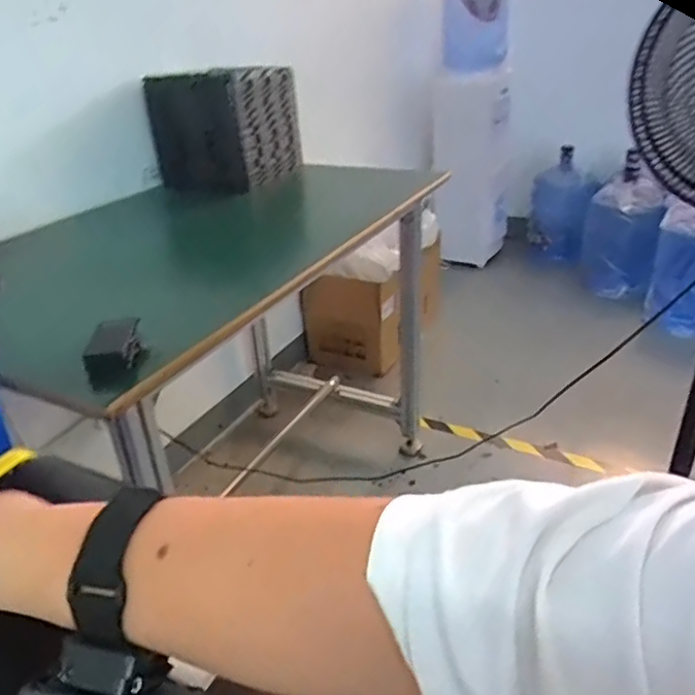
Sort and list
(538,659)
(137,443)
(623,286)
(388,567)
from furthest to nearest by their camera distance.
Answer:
(623,286), (137,443), (388,567), (538,659)

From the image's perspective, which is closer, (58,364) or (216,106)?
(58,364)

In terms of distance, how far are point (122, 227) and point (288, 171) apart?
1.307ft

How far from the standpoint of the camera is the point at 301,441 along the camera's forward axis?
1.723 metres

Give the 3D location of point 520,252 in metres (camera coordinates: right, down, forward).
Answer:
(0.700, -0.387, 2.533)

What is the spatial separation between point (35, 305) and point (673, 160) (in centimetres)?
94.0

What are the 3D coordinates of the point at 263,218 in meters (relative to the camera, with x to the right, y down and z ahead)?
(-0.186, -0.286, 1.379)

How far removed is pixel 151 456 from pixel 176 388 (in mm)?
958

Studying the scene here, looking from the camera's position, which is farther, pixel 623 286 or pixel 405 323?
pixel 623 286

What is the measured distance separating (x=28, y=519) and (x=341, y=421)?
1.439 meters

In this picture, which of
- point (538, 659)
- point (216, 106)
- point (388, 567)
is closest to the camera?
point (538, 659)

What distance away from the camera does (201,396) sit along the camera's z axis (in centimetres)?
170.4

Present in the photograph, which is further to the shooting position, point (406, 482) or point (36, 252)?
point (406, 482)

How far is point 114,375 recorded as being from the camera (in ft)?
2.237

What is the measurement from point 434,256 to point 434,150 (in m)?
0.505

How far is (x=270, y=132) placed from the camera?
131.8 cm

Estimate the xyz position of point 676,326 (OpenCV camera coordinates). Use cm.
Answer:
(106.4, -6.8, 201.7)

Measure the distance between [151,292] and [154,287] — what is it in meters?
0.017

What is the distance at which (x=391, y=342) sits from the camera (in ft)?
6.435

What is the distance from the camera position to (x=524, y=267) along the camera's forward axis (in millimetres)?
2485

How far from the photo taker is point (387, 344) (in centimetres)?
197.2

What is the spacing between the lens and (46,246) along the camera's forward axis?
95.4 centimetres

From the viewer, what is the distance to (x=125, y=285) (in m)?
1.227
